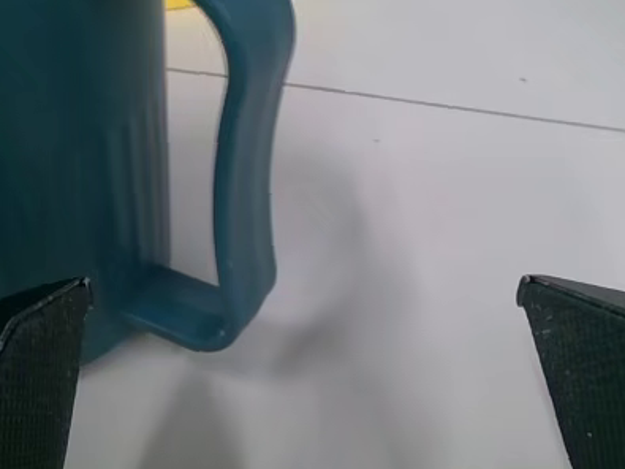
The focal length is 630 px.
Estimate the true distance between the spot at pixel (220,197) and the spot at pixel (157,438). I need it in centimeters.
5.0
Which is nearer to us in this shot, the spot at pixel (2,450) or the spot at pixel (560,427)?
spot at pixel (2,450)
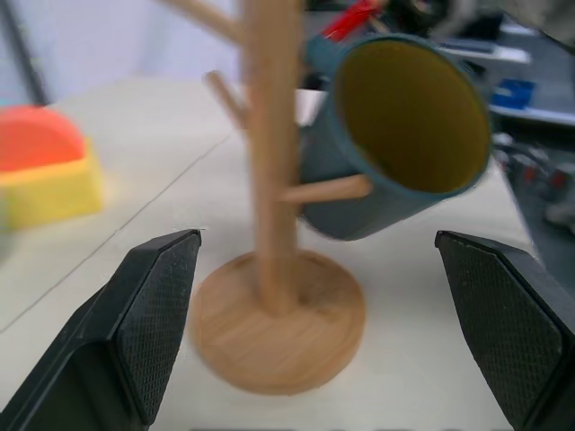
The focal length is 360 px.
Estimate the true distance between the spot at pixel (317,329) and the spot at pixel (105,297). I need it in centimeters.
21.7
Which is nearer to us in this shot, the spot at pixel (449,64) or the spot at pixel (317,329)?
spot at pixel (449,64)
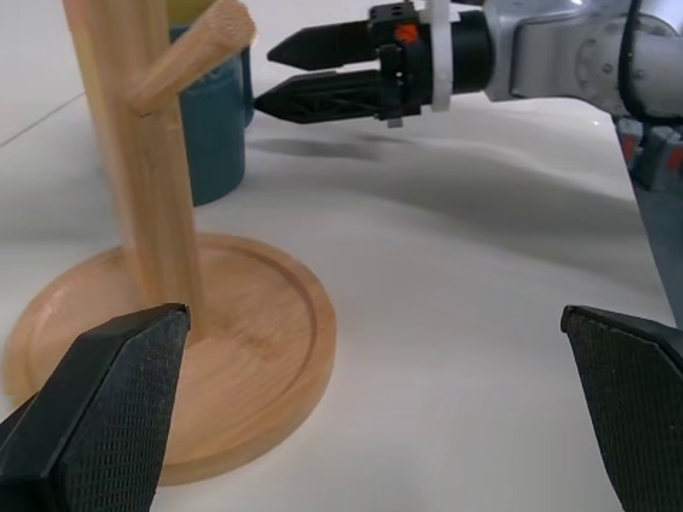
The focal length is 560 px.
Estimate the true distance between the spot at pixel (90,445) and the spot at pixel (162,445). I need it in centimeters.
2.5
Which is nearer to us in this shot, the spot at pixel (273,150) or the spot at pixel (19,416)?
spot at pixel (19,416)
